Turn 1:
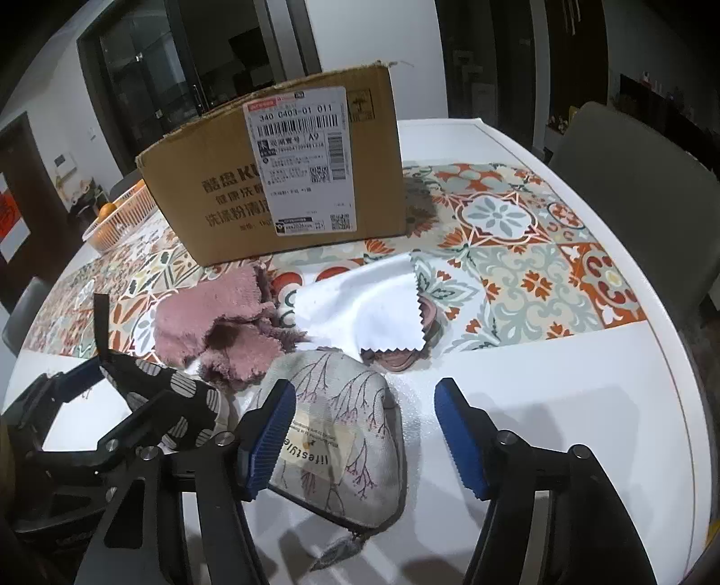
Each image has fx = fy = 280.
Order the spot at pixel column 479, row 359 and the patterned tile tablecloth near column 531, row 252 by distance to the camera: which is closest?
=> the spot at pixel column 479, row 359
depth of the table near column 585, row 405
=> 4.7 inches
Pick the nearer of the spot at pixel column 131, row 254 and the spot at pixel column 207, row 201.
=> the spot at pixel column 207, row 201
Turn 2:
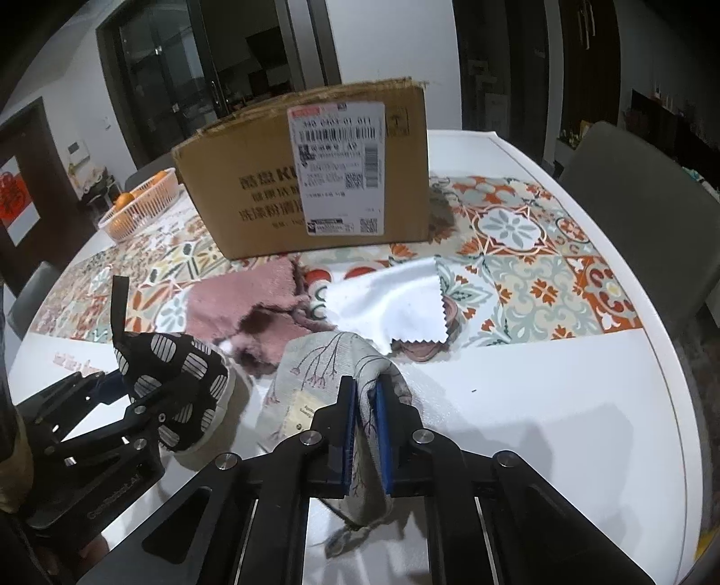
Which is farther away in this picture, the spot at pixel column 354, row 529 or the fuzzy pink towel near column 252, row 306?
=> the fuzzy pink towel near column 252, row 306
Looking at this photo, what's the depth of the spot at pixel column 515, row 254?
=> 9.2 inches
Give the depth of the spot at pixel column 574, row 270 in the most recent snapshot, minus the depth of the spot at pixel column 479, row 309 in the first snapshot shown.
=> 1.2 inches
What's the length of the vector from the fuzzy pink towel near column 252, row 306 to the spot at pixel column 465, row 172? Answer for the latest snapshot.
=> 14.1 inches
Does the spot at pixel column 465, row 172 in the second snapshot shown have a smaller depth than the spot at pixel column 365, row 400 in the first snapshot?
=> no
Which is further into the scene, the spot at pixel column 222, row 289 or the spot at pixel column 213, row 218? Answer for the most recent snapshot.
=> the spot at pixel column 213, row 218
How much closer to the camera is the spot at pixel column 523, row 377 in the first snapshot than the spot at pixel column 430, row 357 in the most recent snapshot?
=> 1.5 inches
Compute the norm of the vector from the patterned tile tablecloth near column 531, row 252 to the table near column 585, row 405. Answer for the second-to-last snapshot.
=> 5.4 inches
